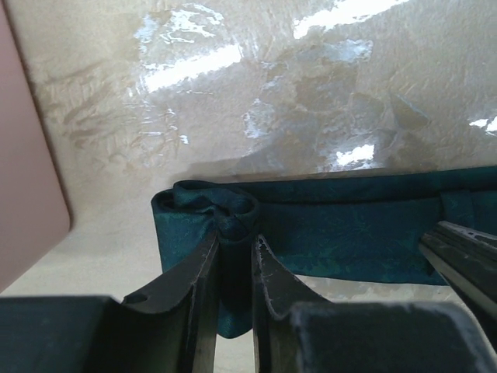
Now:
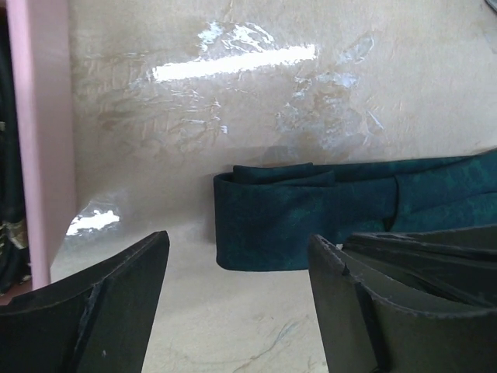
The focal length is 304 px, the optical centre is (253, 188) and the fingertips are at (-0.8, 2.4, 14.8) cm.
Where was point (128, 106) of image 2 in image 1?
[90, 124]
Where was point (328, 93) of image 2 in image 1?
[317, 77]
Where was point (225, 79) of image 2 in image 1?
[174, 81]
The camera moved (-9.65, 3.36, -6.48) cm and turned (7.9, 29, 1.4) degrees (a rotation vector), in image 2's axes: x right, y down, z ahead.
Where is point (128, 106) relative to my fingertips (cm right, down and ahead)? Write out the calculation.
Match in image 1: (90, 124)
Lens distortion: small
Corrected for the turn = (90, 124) rotated by (-7.9, -29, -1.4) degrees = (-210, 151)
Disparity in x = -210 - 128 = -338 px
Pixels from centre = -210 - 253 = -463 px
Depth = (focal length * move right - pixels from centre * move ahead) / disparity = (304 * (-9.65) - (-463) * (-6.48)) / (-338) = (-2933.6 - 3000.24) / (-338) = -5933.84 / (-338) = 17.6 cm
Right of the camera = (x - centre x) * depth / focal length = (128 - 253) * 17.6 / 304 = -7.2 cm
Down from the camera = (y - centre y) * depth / focal length = (106 - 188) * 17.6 / 304 = -4.7 cm
Offset = (right, down, depth) - fingertips = (-7.2, -4.7, 17.6) - (-0.8, 2.4, 14.8) = (-6.4, -7.1, 2.8) cm
Between the fingers? no
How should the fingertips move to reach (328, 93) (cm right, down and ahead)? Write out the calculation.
Match in image 1: (317, 77)
Lens distortion: small
Corrected for the turn = (317, 77) rotated by (-7.9, -29, -1.4) degrees = (157, 122)
Disparity in x = 157 - 328 = -171 px
Pixels from centre = 157 - 253 = -96 px
Depth = (focal length * move right - pixels from centre * move ahead) / disparity = (304 * (-9.65) - (-96) * (-6.48)) / (-171) = (-2933.6 - 622.08) / (-171) = -3555.68 / (-171) = 20.8 cm
Right of the camera = (x - centre x) * depth / focal length = (328 - 253) * 20.8 / 304 = 5.1 cm
Down from the camera = (y - centre y) * depth / focal length = (93 - 188) * 20.8 / 304 = -6.5 cm
Offset = (right, down, depth) - fingertips = (5.1, -6.5, 20.8) - (-0.8, 2.4, 14.8) = (5.9, -8.9, 6.0) cm
Between the fingers? no
